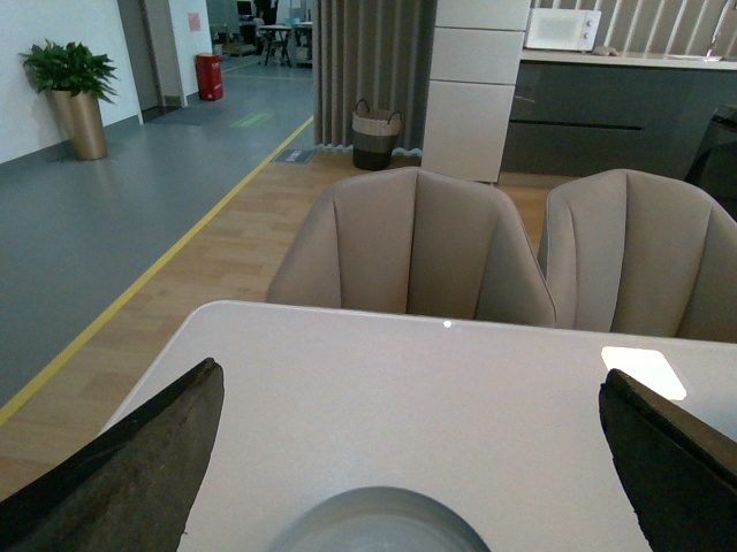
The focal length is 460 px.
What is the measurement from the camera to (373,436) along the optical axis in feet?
1.718

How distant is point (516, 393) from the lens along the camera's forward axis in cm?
59.4

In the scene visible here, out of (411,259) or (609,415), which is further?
(411,259)

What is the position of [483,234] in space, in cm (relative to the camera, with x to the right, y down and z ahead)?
(19.6, -8.3, 78.3)

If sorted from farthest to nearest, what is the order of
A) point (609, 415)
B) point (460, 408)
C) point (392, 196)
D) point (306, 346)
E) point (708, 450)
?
point (392, 196), point (306, 346), point (460, 408), point (609, 415), point (708, 450)

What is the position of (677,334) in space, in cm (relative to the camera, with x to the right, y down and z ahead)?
(62.3, 10.4, 91.6)

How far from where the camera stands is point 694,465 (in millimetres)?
73

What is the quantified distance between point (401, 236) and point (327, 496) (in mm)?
463

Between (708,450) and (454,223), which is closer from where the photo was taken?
(708,450)

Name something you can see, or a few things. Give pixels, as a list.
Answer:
- potted plant (73, 93)

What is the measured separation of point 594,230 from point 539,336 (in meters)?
0.267

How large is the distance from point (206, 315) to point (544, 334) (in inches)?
20.95

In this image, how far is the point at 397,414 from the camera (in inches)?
21.92

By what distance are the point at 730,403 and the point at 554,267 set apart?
0.310 m

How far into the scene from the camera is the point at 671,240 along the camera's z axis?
854 millimetres

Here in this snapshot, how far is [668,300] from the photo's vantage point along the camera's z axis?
88.7 cm

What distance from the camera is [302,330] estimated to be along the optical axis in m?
0.709

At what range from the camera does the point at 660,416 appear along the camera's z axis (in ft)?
0.265
